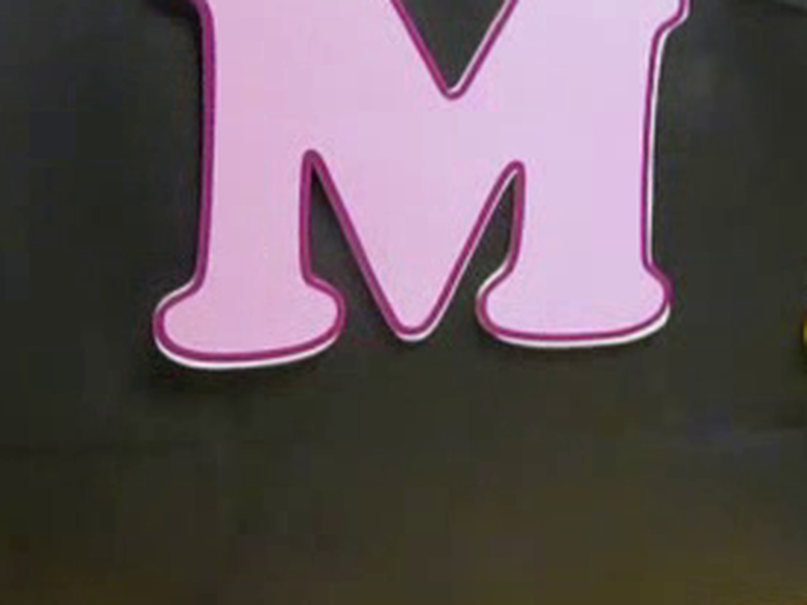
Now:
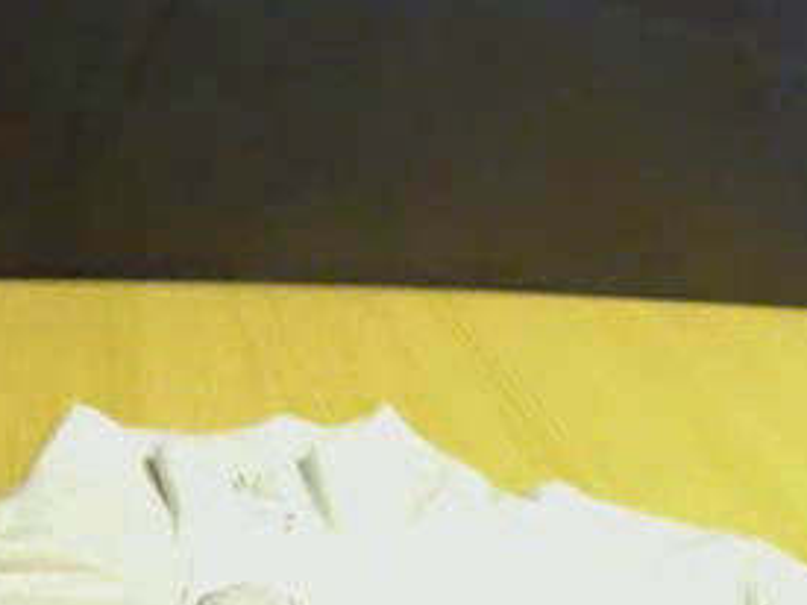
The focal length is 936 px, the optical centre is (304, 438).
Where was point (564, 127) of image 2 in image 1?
[542, 534]
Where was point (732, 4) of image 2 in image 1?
[650, 415]
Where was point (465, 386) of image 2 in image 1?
out of view
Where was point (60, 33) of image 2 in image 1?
[173, 531]
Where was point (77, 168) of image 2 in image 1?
out of view
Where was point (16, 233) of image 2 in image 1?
out of view
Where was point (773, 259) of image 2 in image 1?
[742, 582]
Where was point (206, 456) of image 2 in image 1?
out of view
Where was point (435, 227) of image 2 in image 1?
out of view
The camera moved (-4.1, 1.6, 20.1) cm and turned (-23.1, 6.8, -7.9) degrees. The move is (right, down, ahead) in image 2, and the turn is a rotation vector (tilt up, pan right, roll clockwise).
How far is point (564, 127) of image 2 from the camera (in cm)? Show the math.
Match in image 1: (542, 534)
Lens distortion: too large to triangulate
Estimated depth ≈ 47.9 cm
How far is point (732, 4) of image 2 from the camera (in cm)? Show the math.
Match in image 1: (650, 415)
Lens distortion: too large to triangulate
Estimated depth ≈ 42.0 cm
